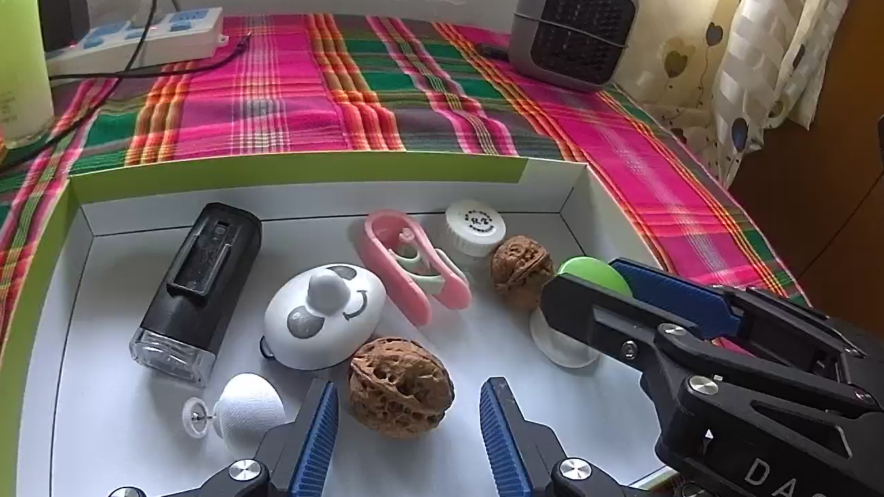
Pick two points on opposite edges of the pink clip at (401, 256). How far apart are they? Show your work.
Actual size ≈ 4.3 cm
Edges: (367, 216), (440, 302)
Apparent size = √((440 - 367)² + (302 - 216)²) = 113 px
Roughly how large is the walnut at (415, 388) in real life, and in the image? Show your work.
Actual size ≈ 3.0 cm
Edges: (349, 388), (453, 388)
Apparent size = 453 - 349 = 104 px
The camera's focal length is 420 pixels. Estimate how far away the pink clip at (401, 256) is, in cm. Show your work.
Distance from the camera = focal length × actual size / apparent size = 420 × 4.3 / 113 = 16.0 cm
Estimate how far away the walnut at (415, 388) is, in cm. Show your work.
Distance from the camera = focal length × actual size / apparent size = 420 × 3.0 / 104 = 12.1 cm
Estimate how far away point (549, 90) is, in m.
0.346
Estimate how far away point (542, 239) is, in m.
0.200
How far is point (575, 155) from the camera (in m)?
0.265
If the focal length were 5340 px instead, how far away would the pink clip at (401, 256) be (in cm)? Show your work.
Distance from the camera = focal length × actual size / apparent size = 5340 × 4.3 / 113 = 203.2 cm
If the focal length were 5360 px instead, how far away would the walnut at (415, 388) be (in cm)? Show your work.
Distance from the camera = focal length × actual size / apparent size = 5360 × 3.0 / 104 = 154.6 cm
